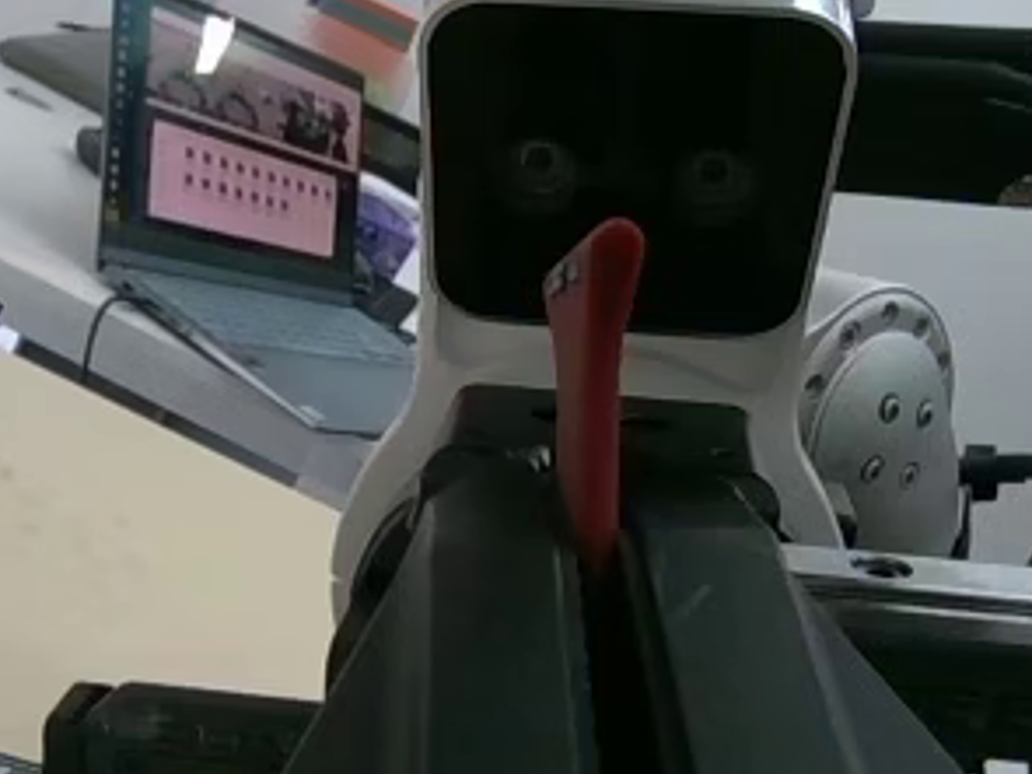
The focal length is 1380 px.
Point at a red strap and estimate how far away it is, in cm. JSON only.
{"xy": [592, 288], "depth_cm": 7.8}
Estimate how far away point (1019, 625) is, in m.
0.158
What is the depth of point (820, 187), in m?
0.140
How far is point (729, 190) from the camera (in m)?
0.141
